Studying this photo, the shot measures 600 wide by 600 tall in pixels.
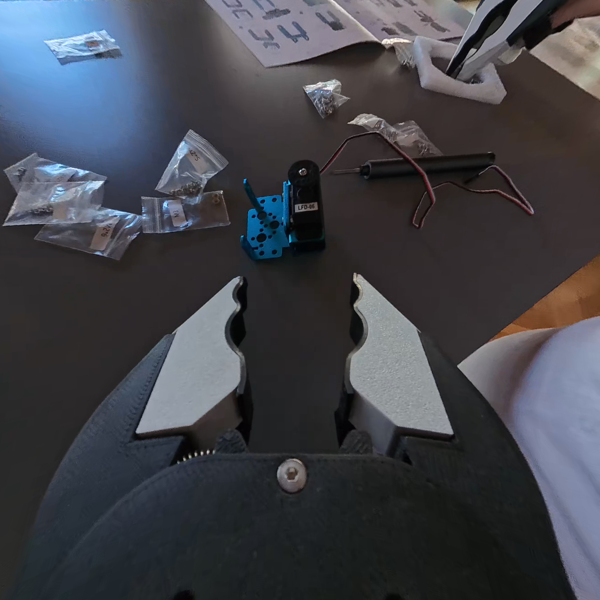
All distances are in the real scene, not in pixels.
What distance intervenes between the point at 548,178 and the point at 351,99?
0.834 ft

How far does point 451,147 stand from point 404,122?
0.063 metres

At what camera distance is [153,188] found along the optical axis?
0.695ft

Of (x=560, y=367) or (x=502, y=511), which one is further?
(x=560, y=367)

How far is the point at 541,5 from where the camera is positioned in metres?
0.275

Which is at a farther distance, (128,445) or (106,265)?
(106,265)

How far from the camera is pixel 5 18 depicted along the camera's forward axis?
0.276m

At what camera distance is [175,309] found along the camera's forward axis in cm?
17.3

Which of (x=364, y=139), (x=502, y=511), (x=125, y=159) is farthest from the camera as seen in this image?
(x=364, y=139)

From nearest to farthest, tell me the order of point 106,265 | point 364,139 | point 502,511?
point 502,511 < point 106,265 < point 364,139

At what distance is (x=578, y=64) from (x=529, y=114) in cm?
472.0

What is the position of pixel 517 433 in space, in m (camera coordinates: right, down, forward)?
(0.150, 0.092, 0.174)

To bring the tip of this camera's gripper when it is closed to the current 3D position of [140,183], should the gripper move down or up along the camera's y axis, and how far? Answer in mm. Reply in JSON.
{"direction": "up", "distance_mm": 84}

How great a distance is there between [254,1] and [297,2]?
6.4cm

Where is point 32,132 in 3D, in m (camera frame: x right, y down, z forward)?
(-0.231, -0.144, 0.217)

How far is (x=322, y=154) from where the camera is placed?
26.0 centimetres

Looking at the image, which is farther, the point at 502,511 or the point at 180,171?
the point at 180,171

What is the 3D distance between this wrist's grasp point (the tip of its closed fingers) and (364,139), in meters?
0.220

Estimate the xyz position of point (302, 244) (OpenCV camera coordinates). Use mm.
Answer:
(2, -40, 179)

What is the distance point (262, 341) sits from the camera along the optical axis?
172 millimetres

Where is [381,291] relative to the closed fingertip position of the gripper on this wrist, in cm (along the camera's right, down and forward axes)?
(6.6, 0.8, 5.0)

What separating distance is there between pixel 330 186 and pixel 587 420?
25.5 centimetres

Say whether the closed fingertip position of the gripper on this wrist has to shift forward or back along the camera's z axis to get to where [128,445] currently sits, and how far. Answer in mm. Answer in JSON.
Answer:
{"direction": "back", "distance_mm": 94}

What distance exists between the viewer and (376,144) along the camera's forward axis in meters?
0.280

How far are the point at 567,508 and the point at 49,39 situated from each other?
600mm

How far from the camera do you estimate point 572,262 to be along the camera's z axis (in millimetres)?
246

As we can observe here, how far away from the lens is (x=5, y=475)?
4.93 inches
